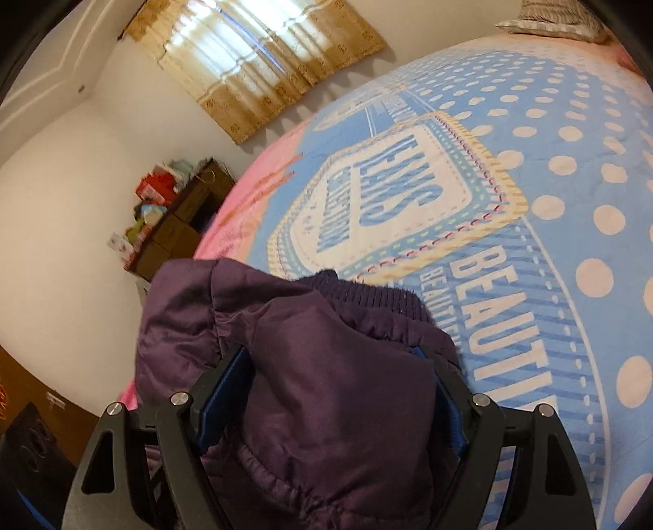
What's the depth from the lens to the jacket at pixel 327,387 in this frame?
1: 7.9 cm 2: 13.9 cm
1: 7.9 cm
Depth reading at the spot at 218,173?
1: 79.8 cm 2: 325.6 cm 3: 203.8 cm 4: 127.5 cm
3: 203.8 cm
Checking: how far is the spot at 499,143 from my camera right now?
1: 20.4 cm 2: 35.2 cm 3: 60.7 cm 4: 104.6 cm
1: 20.4 cm
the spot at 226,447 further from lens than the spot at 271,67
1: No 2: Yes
1: No
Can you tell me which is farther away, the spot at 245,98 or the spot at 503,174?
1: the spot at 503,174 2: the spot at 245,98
2: the spot at 245,98
